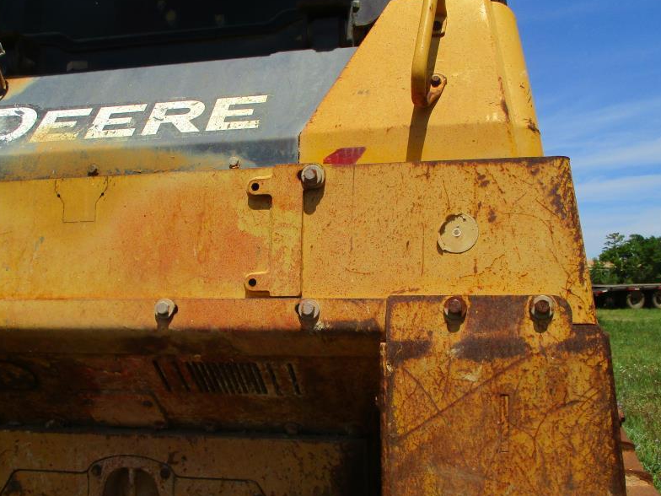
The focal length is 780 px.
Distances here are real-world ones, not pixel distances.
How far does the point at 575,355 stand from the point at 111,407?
1.25 m

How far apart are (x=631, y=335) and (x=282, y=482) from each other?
13.5 meters

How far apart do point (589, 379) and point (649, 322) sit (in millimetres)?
17652

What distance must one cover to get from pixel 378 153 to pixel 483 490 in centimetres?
86

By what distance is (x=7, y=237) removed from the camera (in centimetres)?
199

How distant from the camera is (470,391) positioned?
1614 mm

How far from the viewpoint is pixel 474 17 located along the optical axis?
2.21m

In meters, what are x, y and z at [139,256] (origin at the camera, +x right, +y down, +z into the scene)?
(-0.47, 0.02, 1.90)

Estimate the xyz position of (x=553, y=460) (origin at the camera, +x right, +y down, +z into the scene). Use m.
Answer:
(0.44, 0.42, 1.56)

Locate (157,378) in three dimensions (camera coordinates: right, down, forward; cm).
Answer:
(-45, 34, 200)

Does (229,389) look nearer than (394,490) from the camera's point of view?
No

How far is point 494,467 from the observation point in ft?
5.18

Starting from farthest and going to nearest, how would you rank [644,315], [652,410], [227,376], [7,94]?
[644,315] → [652,410] → [7,94] → [227,376]

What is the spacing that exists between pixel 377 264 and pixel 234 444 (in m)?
0.70

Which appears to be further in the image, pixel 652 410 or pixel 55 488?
pixel 652 410

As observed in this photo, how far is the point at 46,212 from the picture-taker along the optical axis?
1.99 m

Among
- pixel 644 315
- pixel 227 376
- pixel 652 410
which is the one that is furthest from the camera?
pixel 644 315

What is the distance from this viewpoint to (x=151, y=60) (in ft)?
8.59

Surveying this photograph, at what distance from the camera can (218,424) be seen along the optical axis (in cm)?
214

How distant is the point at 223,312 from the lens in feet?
5.82

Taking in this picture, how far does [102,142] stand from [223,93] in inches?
14.7

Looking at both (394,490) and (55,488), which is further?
(55,488)

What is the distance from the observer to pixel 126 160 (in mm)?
2142
